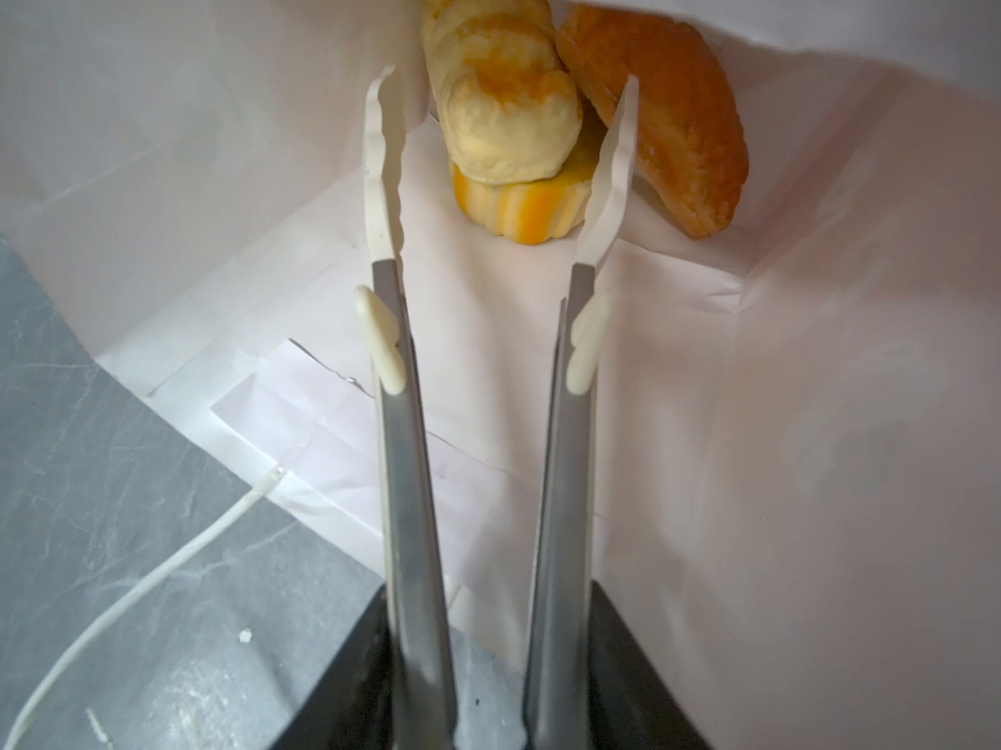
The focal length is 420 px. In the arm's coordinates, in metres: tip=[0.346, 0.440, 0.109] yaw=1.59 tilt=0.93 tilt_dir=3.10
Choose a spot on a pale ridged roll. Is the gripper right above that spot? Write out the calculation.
Pale ridged roll: pixel (502, 117)
Where the gripper would land: (466, 593)
Error right in the picture: about 0.009 m
Error up in the picture: about 0.170 m
Picture right, in the arm's axes = (cos(yaw), sin(yaw)) = (cos(1.59), sin(1.59)) = (-0.019, 1.000)
Picture up, in the arm's axes = (-sin(yaw), cos(yaw)) = (-1.000, -0.019)
Move = error right * picture right + error up * picture up = 0.009 * (-0.019, 1.000) + 0.170 * (-1.000, -0.019) = (-0.170, 0.006) m
Target = tip + move = (0.346, 0.440) + (-0.170, 0.006) = (0.176, 0.446) m
Distance to move = sqrt((-0.170)^2 + 0.006^2) = 0.170 m
Lined up (within 0.02 m)? 0.170 >= 0.02, so no
